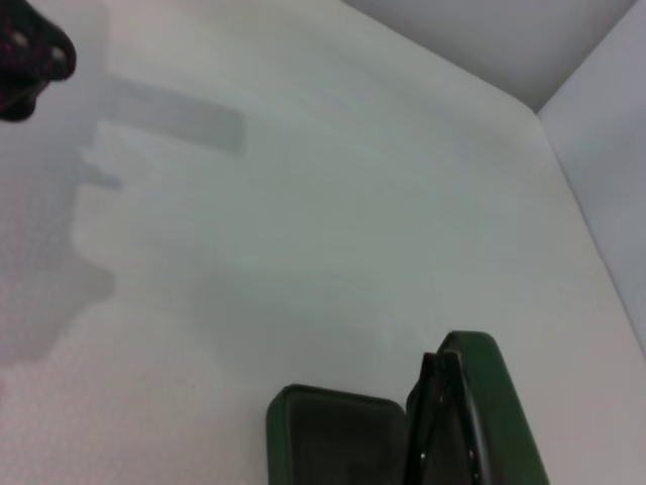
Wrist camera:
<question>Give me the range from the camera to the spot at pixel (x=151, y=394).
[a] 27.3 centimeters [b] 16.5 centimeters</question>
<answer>a</answer>
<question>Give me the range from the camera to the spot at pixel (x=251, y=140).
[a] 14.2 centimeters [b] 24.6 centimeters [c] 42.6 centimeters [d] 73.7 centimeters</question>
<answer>c</answer>
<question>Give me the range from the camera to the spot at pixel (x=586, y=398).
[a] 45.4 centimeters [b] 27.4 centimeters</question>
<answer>a</answer>
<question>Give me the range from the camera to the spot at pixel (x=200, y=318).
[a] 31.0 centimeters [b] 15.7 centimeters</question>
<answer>a</answer>
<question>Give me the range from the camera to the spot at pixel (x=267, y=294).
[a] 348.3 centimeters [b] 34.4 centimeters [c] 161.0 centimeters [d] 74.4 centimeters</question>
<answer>b</answer>
